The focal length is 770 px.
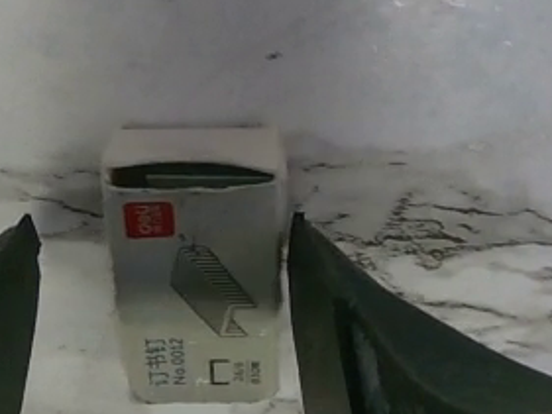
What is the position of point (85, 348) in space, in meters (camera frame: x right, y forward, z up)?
(-0.044, 0.175, -0.032)

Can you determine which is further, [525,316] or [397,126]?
[525,316]

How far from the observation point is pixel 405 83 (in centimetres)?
13.6

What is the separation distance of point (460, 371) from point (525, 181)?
0.252 feet

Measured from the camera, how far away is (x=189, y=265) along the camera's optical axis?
139 millimetres

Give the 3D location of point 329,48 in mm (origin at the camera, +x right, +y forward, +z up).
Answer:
(9, 131, 27)

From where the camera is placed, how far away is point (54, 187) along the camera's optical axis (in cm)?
14.7

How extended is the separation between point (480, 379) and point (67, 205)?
0.310 ft

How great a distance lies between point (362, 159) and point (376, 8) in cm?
3.0

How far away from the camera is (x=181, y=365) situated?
154 millimetres

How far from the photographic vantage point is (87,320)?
17.0 centimetres

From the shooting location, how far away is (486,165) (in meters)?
0.148

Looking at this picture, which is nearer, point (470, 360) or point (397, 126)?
point (470, 360)

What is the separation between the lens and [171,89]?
0.135m

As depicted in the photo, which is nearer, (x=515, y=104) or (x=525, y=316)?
(x=515, y=104)

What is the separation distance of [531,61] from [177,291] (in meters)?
0.074

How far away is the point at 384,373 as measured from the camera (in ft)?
0.271

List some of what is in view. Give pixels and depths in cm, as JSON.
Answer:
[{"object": "small grey staple box", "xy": [193, 265], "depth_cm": 13.9}]
